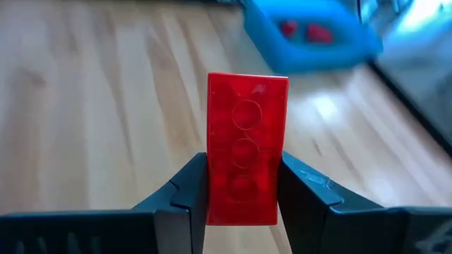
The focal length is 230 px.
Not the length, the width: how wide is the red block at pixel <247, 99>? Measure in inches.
approximately 1.2 inches
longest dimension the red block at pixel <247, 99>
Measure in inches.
approximately 2.4 inches
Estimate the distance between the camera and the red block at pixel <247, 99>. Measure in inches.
approximately 3.4 inches
